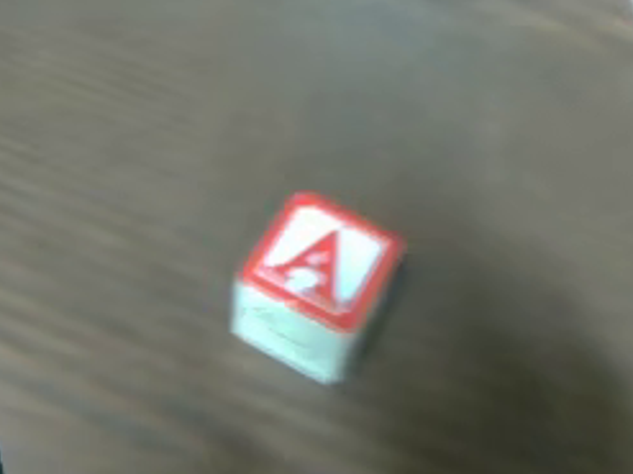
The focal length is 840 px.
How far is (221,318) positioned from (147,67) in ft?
0.30

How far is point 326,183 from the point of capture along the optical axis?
0.25m

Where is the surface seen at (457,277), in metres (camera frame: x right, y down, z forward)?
(0.041, 0.011, 0.238)

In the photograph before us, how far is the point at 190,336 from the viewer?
0.723 feet

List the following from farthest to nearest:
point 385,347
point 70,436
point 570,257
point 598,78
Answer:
point 598,78 > point 570,257 > point 385,347 > point 70,436

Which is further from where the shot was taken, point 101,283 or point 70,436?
point 101,283

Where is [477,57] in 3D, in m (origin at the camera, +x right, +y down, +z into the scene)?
(0.057, -0.063, 0.283)

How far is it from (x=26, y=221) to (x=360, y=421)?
4.12 inches

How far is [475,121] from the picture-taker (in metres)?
0.27

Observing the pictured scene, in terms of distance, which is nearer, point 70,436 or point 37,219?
point 70,436

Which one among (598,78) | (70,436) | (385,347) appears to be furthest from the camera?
(598,78)

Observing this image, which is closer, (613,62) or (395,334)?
(395,334)

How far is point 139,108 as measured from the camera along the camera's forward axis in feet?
0.84

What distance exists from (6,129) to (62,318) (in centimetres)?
6.4

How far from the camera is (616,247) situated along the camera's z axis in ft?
0.82

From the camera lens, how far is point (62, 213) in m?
0.23

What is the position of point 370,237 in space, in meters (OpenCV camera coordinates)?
(0.014, 0.000, 0.205)

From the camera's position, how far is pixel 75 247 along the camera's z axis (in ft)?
0.75

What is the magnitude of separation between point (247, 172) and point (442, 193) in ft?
0.19

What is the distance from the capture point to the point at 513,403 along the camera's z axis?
0.724ft

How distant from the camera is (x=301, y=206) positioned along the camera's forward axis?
0.21m

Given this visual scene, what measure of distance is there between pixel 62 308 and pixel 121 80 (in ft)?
0.26

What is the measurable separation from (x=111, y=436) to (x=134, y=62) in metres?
0.12
